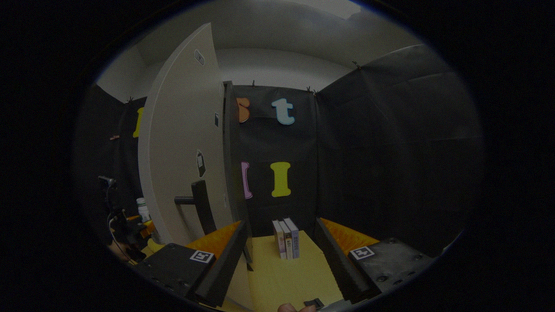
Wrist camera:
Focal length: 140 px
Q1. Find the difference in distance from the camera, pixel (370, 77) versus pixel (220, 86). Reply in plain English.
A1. The depth of pixel (370, 77) exceeds that of pixel (220, 86) by 8.4 inches.

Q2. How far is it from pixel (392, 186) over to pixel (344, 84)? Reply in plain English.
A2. From pixel (392, 186) to pixel (344, 84) it is 32.7 inches.

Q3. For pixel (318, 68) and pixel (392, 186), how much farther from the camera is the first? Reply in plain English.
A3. The extra depth of pixel (318, 68) over pixel (392, 186) is 34.8 inches.

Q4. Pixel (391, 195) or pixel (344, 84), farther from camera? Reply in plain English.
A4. When pixel (391, 195) and pixel (344, 84) are compared by camera distance, the farther is pixel (344, 84).

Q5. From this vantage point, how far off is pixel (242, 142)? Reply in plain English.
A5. The picture puts pixel (242, 142) at a depth of 38.9 inches.

